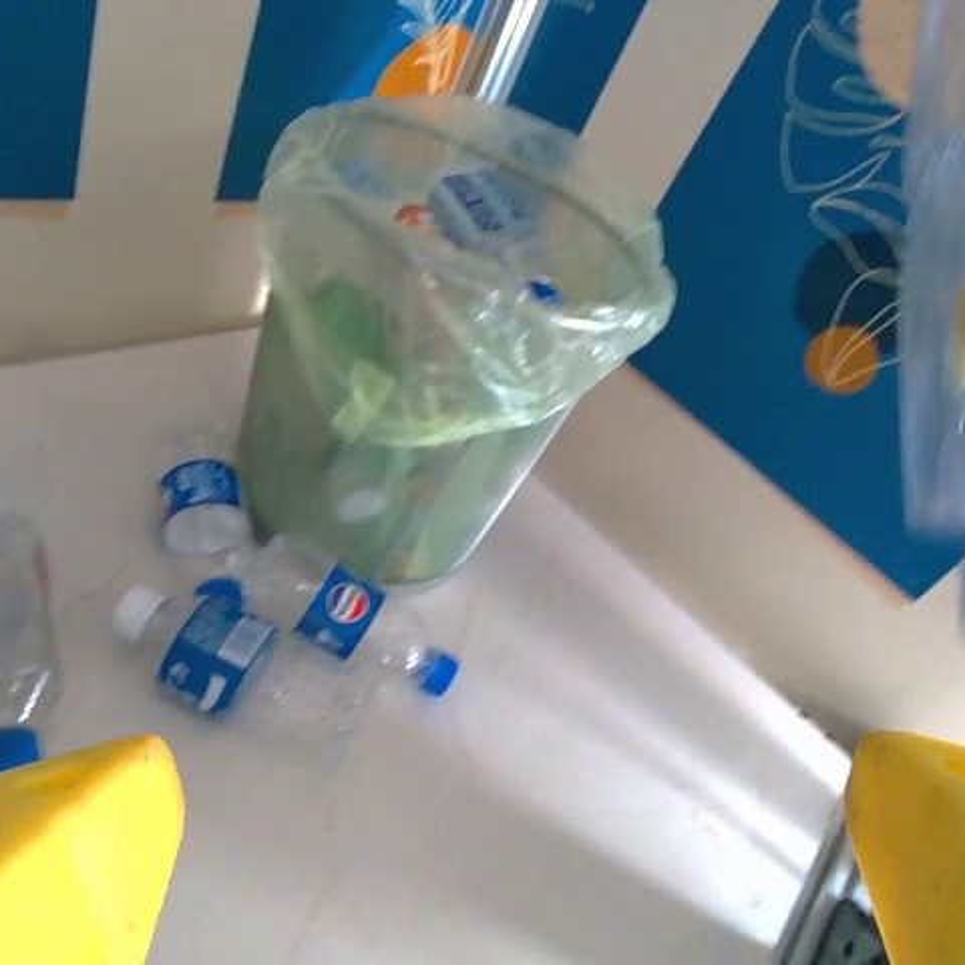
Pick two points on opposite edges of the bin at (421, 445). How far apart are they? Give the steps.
True size ≈ 24.0 cm
Opposite edges: (259, 196), (547, 441)
Apparent size = √((547 − 259)² + (441 − 196)²) = 378 px
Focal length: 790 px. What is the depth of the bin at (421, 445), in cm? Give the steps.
Distance = focal length × true size / apparent size = 790 × 24.0 / 378 = 50.2 cm
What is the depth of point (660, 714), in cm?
65.2
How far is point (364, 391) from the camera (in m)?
0.475
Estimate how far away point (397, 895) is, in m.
0.453
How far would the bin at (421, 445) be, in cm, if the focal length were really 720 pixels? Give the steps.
Distance = focal length × true size / apparent size = 720 × 24.0 / 378 = 45.7 cm
